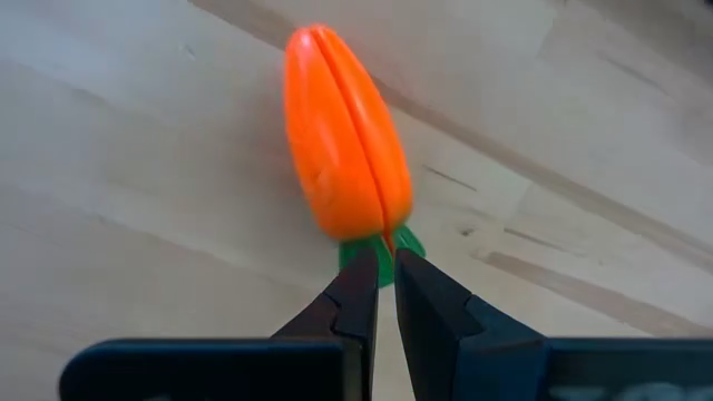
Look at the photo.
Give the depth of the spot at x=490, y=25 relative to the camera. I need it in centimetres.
13.5 centimeters.
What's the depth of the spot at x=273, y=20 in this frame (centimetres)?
12.5 centimeters.
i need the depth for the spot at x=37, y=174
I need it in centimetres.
12.9 centimeters.
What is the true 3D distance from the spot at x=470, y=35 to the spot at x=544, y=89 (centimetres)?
3.9 centimeters.
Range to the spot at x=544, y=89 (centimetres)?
14.6 centimeters.
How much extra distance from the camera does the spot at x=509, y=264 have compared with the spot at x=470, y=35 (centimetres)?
3.3 centimeters.
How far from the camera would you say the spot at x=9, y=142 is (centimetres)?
12.5 centimeters.
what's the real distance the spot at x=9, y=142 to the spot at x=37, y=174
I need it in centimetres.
1.3 centimeters.
